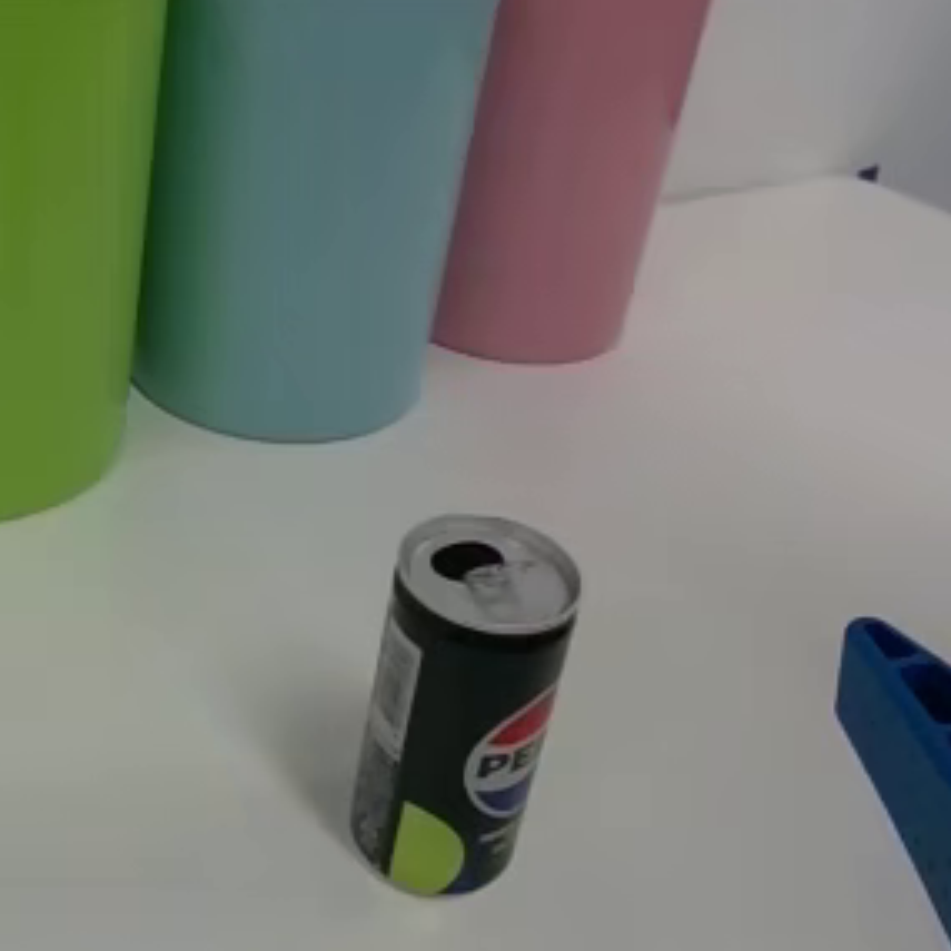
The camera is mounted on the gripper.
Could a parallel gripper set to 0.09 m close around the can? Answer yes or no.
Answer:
yes
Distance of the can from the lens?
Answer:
0.356 m
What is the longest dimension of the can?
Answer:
0.113 m
